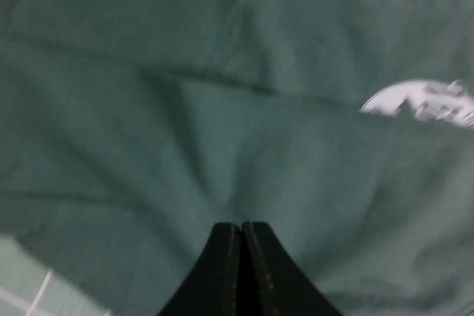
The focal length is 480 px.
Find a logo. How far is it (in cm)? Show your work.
Location: (428, 107)
Edge pixels: (427, 120), (433, 81)
Apparent size = sqrt((433 - 427)**2 + (120 - 81)**2) = 39 px
Real size ~ 2.5 cm
Distance from the camera = focal length * real size / apparent size = 480 * 2.5 / 39 = 30.8 cm
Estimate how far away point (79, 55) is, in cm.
35.4
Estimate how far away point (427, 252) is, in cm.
27.7
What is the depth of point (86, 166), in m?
0.332
